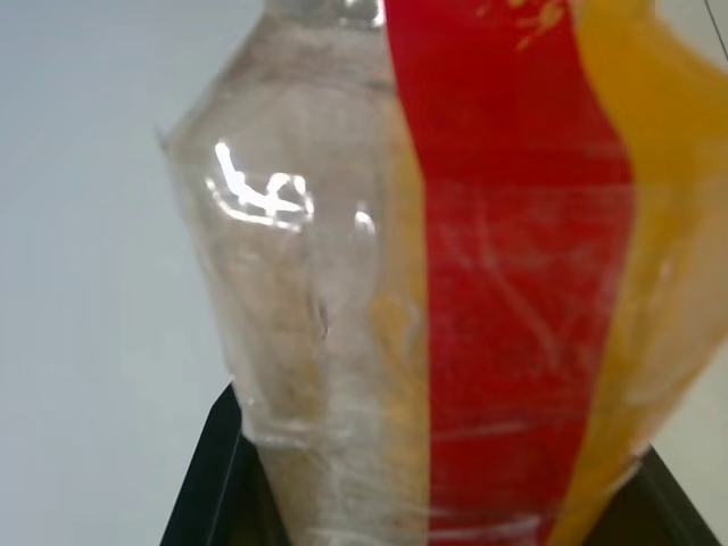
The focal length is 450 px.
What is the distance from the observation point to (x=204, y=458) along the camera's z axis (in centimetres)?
6.3

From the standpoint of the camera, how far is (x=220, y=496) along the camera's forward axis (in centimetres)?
5.8

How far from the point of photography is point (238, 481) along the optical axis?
0.200 feet

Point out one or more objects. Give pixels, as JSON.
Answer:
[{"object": "red label strip", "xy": [513, 286]}]

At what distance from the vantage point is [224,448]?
6.3 cm

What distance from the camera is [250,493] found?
63mm

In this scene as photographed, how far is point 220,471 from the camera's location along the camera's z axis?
2.39 inches
